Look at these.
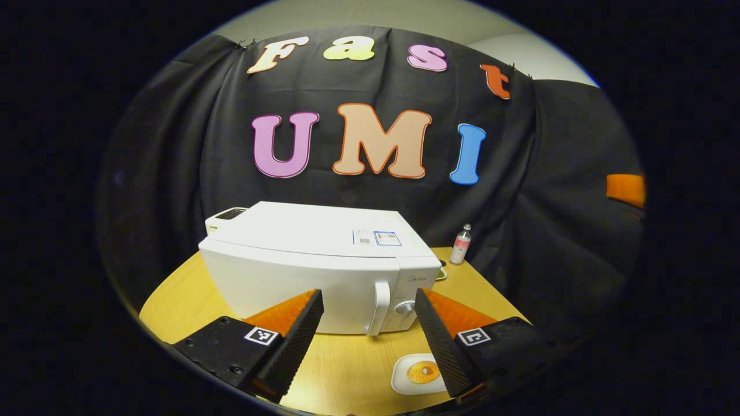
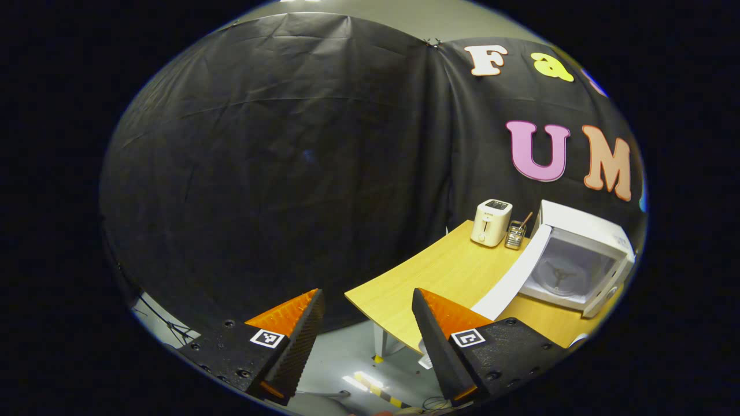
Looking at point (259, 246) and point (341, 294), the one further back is point (341, 294).
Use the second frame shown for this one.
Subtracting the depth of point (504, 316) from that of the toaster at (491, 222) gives 28.1 centimeters.
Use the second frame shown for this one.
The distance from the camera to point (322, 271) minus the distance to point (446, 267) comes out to 10.1 centimeters.
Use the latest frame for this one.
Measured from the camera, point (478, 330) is 6.2 centimeters away.
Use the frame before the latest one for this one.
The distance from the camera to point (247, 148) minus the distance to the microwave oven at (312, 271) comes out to 38.7 centimeters.
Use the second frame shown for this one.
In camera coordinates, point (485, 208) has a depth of 58.4 centimeters.
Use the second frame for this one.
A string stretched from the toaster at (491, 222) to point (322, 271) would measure 64.0 centimeters.
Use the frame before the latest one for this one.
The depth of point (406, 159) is 63.9 centimeters.
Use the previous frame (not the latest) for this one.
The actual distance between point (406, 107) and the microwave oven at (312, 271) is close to 68.4 centimeters.
